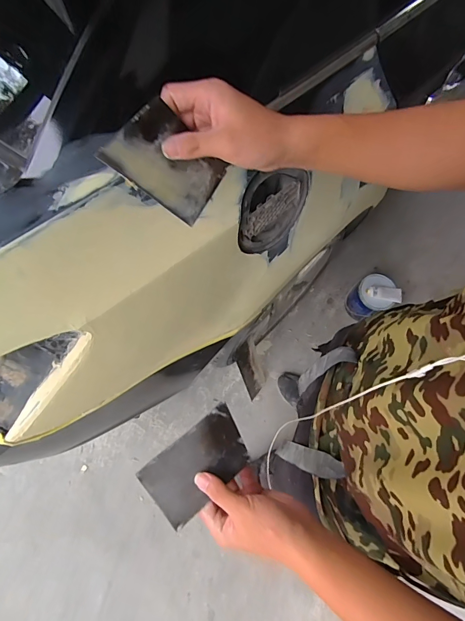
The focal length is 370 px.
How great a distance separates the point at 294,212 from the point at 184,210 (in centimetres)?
32.3

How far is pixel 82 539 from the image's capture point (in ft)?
3.833

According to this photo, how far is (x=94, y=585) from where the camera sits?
112.9 cm

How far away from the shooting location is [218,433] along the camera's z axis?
1.413 ft

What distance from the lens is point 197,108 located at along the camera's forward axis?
1.111 feet

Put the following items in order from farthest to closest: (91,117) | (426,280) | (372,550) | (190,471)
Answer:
1. (426,280)
2. (91,117)
3. (372,550)
4. (190,471)

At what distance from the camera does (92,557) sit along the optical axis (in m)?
1.156

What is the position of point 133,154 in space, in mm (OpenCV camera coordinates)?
(-88, -140, 328)

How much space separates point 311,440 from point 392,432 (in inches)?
8.05

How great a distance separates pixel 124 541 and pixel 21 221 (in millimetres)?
1153

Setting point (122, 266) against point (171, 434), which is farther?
point (171, 434)

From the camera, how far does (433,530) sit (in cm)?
27.8

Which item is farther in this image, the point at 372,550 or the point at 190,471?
the point at 372,550

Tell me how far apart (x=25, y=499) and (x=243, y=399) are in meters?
0.778

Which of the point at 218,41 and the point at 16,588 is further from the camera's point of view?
the point at 218,41

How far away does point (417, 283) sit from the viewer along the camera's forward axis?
1542mm

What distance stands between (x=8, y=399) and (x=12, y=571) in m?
0.827

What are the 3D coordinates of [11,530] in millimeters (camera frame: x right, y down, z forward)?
(-696, 692, 1155)

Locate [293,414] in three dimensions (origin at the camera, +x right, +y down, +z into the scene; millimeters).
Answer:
(219, 370, 1310)

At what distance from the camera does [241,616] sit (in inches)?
45.03

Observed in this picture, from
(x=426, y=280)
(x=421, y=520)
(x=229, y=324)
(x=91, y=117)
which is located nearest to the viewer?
(x=421, y=520)

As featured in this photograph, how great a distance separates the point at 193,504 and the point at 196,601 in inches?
40.60

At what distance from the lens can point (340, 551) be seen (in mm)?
366
